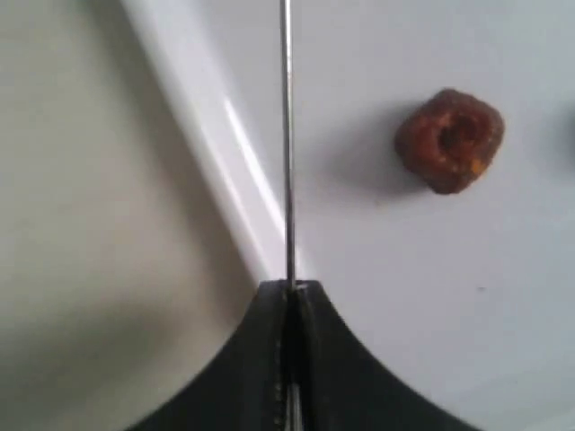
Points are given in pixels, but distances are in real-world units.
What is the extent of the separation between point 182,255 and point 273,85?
0.210ft

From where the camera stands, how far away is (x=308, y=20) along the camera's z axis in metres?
0.14

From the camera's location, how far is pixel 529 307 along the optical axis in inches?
5.91

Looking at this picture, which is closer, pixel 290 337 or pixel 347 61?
pixel 290 337

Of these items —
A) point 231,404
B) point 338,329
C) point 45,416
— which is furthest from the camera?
point 45,416

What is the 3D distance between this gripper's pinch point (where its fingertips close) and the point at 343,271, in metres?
0.04

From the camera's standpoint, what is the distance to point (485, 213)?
0.477 ft

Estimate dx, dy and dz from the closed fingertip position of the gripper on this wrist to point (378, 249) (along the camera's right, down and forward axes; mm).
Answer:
(29, -14, 28)

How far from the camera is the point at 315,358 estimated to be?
79mm

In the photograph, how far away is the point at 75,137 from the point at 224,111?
0.161ft

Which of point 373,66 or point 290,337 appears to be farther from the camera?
point 373,66

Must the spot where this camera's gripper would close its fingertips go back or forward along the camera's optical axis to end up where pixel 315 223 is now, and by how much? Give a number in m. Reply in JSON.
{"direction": "forward", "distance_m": 0.027}

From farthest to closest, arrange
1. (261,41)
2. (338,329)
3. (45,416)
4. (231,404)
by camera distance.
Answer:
(45,416)
(261,41)
(338,329)
(231,404)

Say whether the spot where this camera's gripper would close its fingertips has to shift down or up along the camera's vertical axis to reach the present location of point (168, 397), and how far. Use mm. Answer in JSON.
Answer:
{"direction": "down", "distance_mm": 40}

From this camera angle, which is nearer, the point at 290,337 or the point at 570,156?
the point at 290,337

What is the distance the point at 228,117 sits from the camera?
0.454 ft

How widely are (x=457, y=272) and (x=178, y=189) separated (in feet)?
0.32

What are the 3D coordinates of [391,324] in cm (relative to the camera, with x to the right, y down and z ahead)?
(3.6, 4.4, 15.2)

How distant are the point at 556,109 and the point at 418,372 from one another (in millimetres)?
98

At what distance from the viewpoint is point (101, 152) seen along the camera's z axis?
0.14 meters

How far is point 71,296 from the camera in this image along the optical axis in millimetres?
153

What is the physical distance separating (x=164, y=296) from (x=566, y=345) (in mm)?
138

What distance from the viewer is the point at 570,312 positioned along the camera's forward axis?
0.493 feet

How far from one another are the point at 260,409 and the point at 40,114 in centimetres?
12.2

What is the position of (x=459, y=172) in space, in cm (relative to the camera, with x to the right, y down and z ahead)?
(5.1, -0.7, 13.1)

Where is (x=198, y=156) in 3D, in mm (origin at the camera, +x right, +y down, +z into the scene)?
(-29, -13, 144)

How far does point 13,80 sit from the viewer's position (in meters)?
0.14
